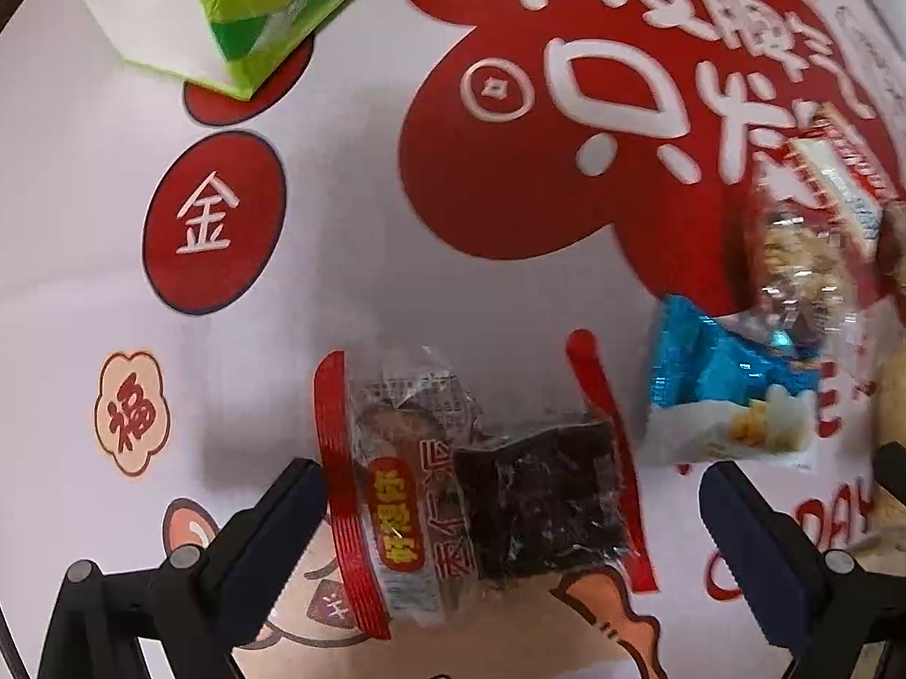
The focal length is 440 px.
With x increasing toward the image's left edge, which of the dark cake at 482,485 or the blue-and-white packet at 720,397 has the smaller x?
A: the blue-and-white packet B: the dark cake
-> A
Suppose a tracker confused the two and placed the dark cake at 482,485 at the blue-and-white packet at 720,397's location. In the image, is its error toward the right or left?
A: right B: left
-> A
